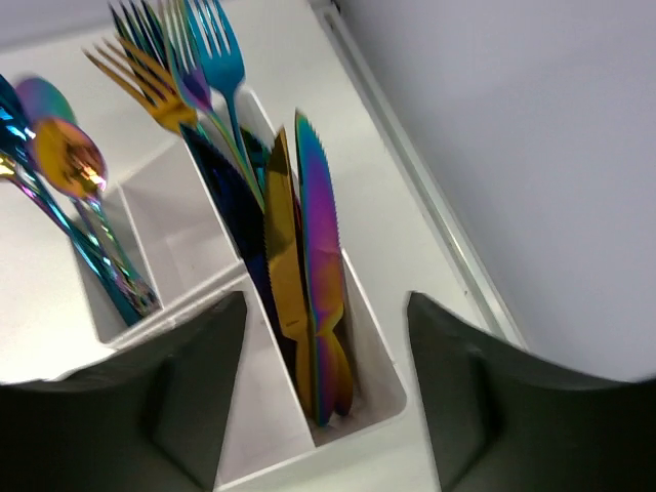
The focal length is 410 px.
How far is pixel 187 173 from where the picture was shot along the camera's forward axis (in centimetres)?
27.4

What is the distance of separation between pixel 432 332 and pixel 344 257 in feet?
0.292

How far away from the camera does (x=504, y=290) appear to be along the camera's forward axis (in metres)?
0.361

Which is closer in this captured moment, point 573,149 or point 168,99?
point 168,99

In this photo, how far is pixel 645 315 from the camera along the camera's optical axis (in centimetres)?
24.9

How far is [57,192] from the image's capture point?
257mm

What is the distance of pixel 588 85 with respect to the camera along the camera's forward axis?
23.3cm

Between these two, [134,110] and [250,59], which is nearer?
[134,110]

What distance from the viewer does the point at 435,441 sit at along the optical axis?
0.112 meters

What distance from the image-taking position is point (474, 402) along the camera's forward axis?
8.2cm

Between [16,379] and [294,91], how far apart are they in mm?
340

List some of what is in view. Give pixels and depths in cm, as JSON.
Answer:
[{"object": "white caddy", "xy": [269, 450], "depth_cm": 28.4}]

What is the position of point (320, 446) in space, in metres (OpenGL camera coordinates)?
(-0.002, -0.095, -0.190)

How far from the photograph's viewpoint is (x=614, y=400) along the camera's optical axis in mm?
43

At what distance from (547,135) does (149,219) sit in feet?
0.936

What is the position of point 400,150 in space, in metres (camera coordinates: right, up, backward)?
(0.077, 0.095, -0.410)

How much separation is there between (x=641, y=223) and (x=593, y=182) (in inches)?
1.42

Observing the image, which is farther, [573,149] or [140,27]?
[573,149]
